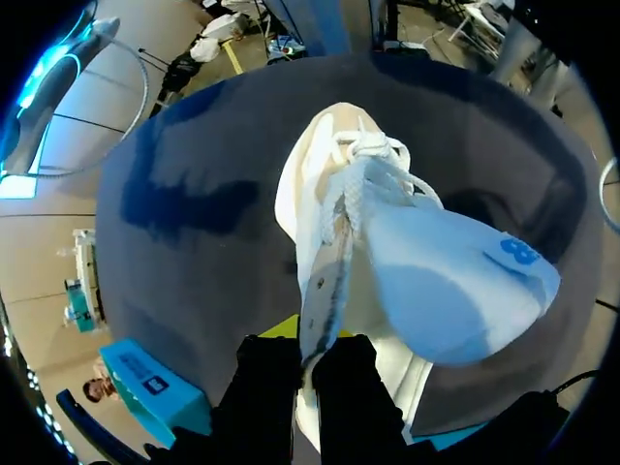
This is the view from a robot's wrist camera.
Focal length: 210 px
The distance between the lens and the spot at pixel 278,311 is 10.1 inches.
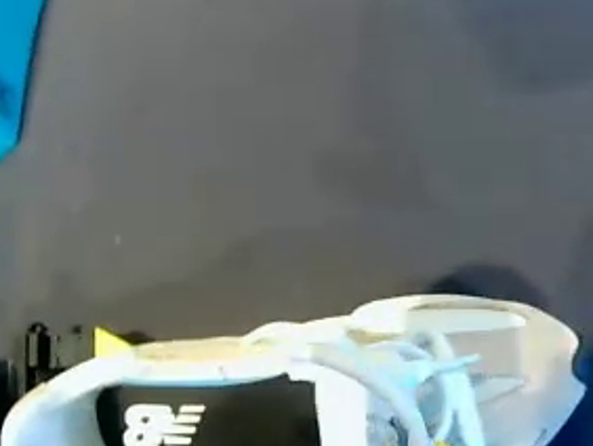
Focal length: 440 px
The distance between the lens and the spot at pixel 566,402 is 5.9 inches.
